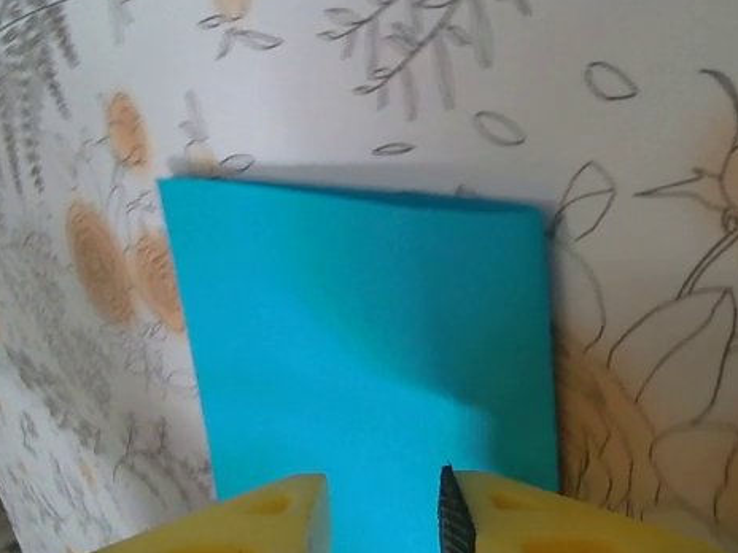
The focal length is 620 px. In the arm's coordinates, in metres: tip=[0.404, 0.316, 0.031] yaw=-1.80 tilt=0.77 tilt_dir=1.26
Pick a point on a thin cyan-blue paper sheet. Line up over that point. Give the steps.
Thin cyan-blue paper sheet: at (368, 326)
Spot straight below the gripper: (444, 455)
Offset right in the picture ≈ -0.016 m
Offset up in the picture ≈ 0.019 m
Picture right, in the arm's axes = (cos(yaw), sin(yaw)) = (cos(-1.80), sin(-1.80)) = (-0.227, -0.974)
Picture up, in the arm's axes = (-sin(yaw), cos(yaw)) = (0.974, -0.227)
Move = offset right × picture right + offset up × picture up = -0.016 × (-0.227, -0.974) + 0.019 × (0.974, -0.227) = (0.022, 0.011) m
Goal = tip + move = (0.404, 0.316) + (0.022, 0.011) = (0.426, 0.327) m
Length of the move = √(0.022² + 0.011²) = 0.025 m
Lined up before the move (within 0.02 m)? 0.025 ≥ 0.02, so no
